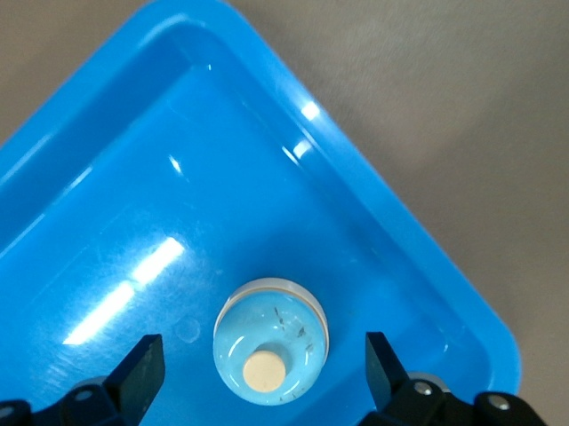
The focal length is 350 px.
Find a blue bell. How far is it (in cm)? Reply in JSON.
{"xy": [269, 345], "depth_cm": 16.9}
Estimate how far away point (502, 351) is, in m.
0.17
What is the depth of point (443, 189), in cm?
19.2
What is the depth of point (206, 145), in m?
0.19
